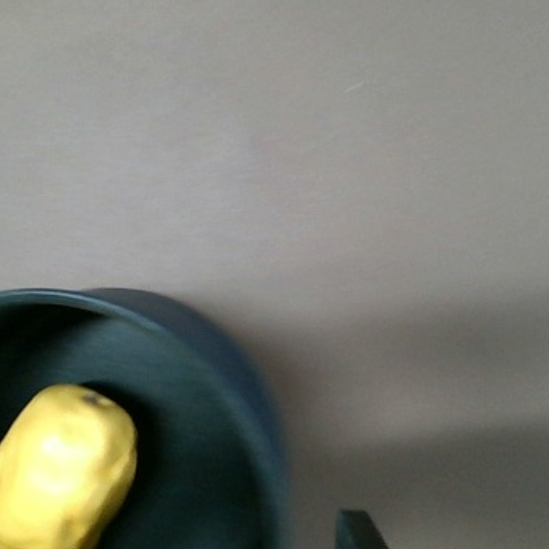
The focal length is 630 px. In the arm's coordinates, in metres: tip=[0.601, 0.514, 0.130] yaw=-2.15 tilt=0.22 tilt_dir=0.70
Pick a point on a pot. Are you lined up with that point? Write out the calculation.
Pot: pixel (203, 462)
Spot straight below the gripper: (230, 410)
Gap right in the image ≈ -0.013 m
Gap up in the image ≈ -0.025 m
Image right, in the arm's axes = (cos(yaw), sin(yaw)) = (cos(-2.15), sin(-2.15)) = (-0.547, -0.837)
Image up, in the arm's axes = (-sin(yaw), cos(yaw)) = (0.837, -0.547)
Move = gap right · image right + gap up · image up = -0.013 · (-0.547, -0.837) + (-0.025) · (0.837, -0.547) = (-0.014, 0.025) m
Target = tip + move = (0.601, 0.514) + (-0.014, 0.025) = (0.587, 0.539) m
Length of the move = √((-0.014)² + 0.025²) = 0.029 m
Lined up (within 0.02 m)? 0.029 ≥ 0.02, so no
